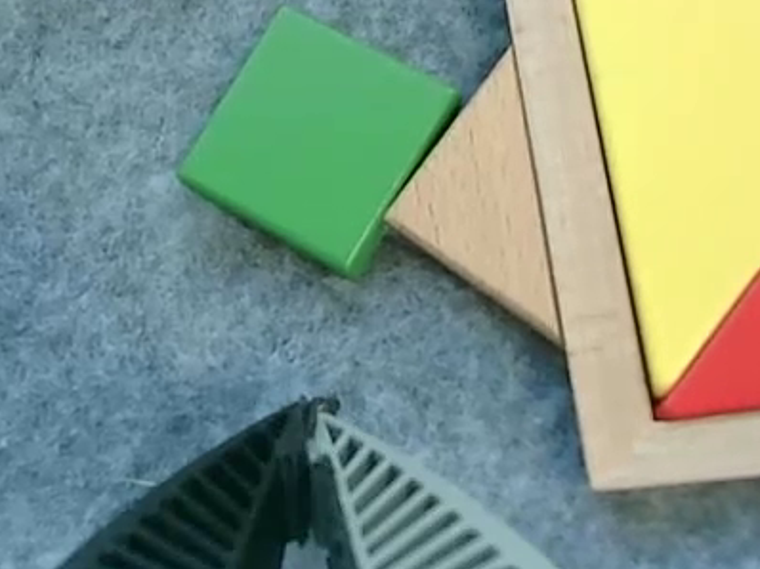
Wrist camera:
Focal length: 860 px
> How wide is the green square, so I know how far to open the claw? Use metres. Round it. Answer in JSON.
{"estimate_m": 0.03}
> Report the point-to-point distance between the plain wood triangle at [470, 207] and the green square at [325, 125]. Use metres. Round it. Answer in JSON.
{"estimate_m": 0.03}
